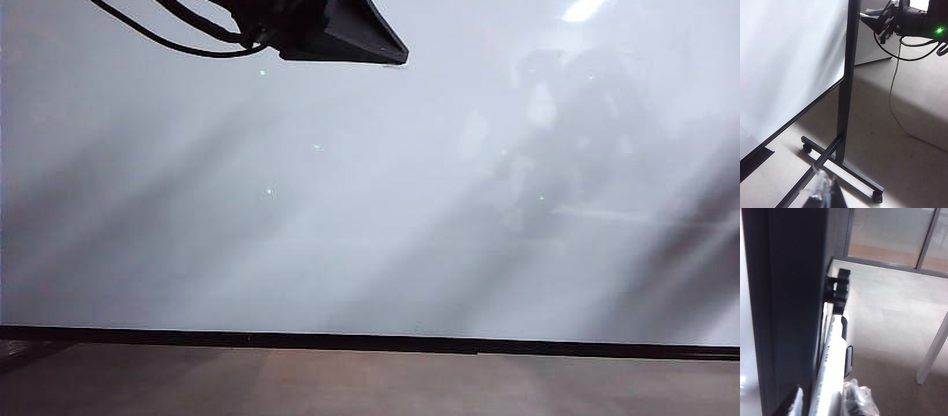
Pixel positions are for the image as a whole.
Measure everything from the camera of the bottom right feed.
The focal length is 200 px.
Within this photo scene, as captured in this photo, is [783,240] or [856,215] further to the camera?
[856,215]

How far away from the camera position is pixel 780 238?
0.250 feet

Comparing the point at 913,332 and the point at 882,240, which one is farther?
the point at 882,240

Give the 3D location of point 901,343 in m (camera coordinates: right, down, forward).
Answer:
(0.436, 0.240, 1.493)

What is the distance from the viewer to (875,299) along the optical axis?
6.598 ft

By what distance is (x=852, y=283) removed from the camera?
2.237 metres

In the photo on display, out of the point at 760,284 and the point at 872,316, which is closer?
the point at 760,284

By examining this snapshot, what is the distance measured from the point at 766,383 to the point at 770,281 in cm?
7.1

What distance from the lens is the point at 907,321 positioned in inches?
69.29

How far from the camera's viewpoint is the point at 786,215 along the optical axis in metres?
0.071

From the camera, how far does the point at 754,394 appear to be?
1007mm

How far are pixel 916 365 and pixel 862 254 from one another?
1695 mm

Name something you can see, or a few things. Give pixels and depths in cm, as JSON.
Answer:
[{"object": "marker pen", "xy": [832, 373], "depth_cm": 10.7}]

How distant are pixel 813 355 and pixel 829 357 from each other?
0.60 inches

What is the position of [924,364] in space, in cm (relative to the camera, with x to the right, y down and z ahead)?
(46.9, 30.6, 116.5)

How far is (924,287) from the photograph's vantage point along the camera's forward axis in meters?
2.447

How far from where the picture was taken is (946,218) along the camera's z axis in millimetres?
2339

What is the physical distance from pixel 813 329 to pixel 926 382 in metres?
1.315
